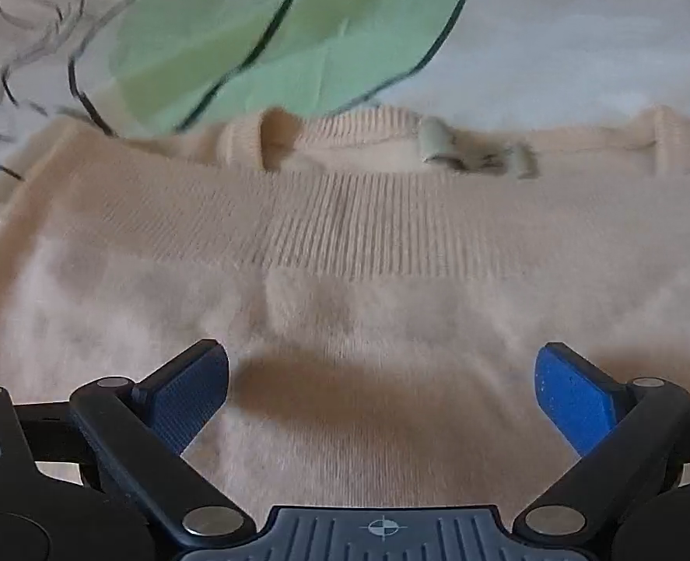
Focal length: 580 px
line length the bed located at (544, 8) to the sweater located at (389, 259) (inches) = 8.2
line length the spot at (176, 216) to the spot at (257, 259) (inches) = 1.5
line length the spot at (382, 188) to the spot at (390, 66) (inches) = 3.3
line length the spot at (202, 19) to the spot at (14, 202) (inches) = 6.6
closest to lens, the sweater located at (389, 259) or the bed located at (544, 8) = sweater
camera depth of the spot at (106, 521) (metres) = 0.063
